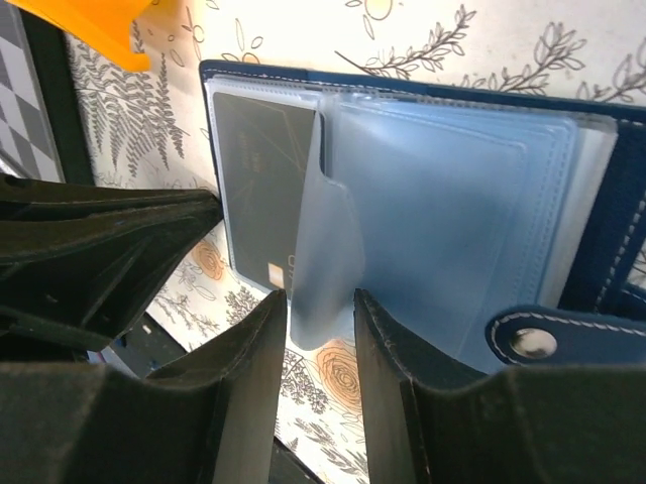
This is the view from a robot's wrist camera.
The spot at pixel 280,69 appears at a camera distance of 5.4 in.
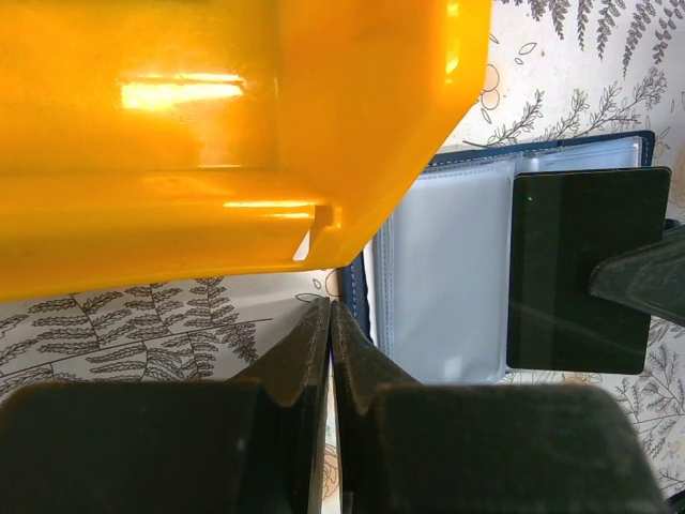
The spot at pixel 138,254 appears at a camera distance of 3.4 in.
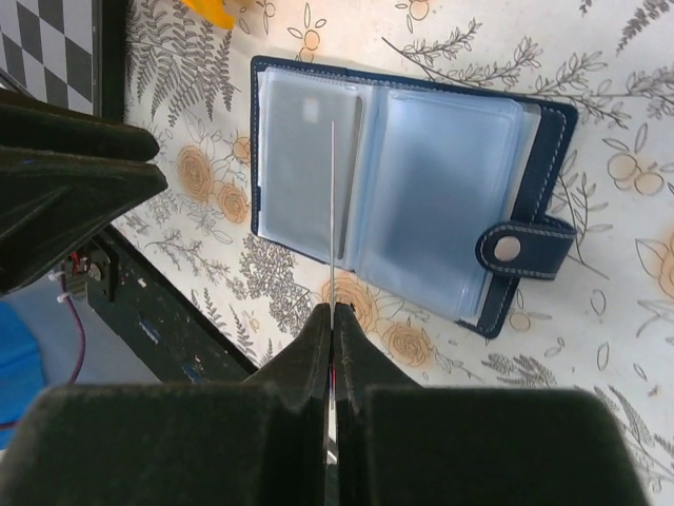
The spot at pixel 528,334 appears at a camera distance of 7.4 in.
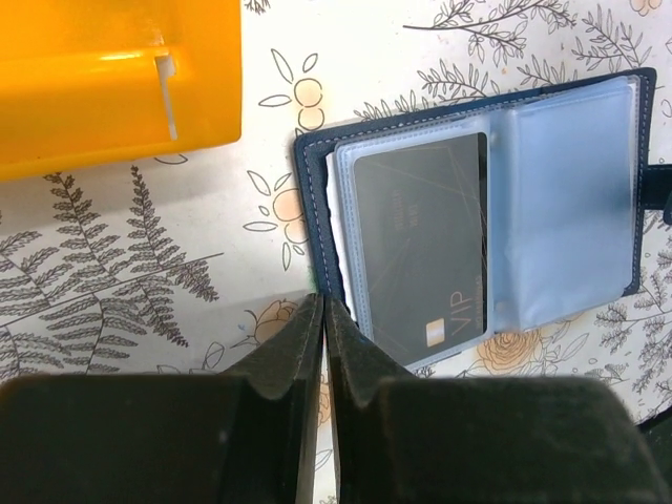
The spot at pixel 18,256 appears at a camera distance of 4.6 in.
